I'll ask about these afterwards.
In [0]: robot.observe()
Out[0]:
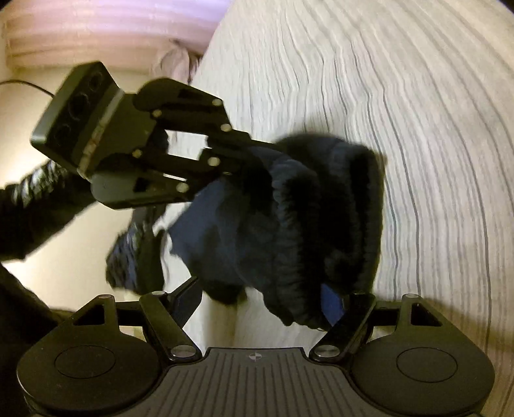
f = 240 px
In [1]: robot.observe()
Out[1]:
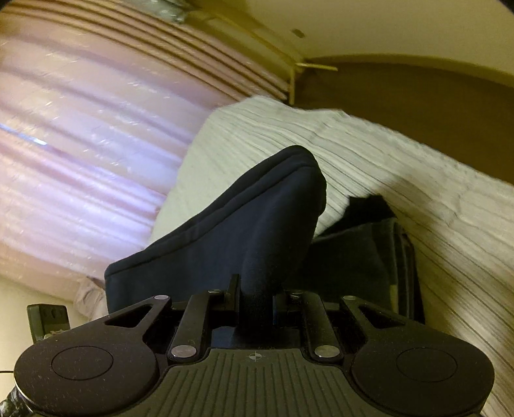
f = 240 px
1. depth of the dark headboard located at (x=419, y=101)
About 0.874 m
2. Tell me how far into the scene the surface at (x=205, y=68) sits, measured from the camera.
About 1.418 m
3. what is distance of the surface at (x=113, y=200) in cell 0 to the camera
About 0.148 m
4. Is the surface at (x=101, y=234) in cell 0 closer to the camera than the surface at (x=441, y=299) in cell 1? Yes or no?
No
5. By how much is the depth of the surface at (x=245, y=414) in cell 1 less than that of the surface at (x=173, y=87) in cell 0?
0.130 m
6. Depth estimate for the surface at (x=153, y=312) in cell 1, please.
About 0.073 m
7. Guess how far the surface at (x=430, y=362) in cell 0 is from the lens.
About 0.041 m
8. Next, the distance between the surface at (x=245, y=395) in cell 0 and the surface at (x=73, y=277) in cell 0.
About 1.861 m
